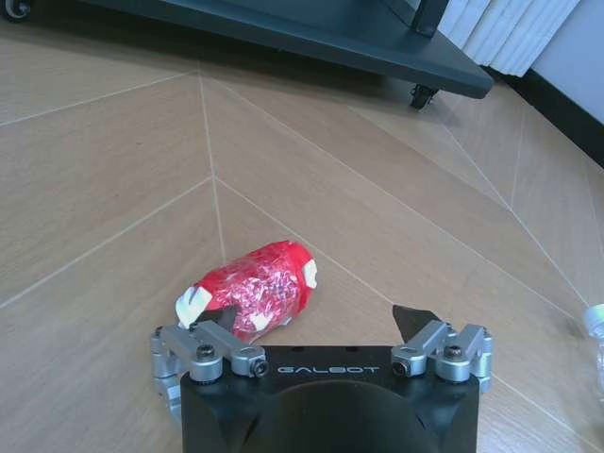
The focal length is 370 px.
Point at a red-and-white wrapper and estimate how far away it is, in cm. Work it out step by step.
Location: (253, 288)
Endpoints: (232, 262), (266, 332)
Size in the image = √((266 - 232)² + (332 - 262)²) = 78 px
True size ≈ 4.9 cm
Distance from the camera = focal length × true size / size in the image = 370 × 4.9 / 78 = 23.2 cm
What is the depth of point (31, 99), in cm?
32.9
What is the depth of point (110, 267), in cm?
25.1
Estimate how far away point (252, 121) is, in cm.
43.2
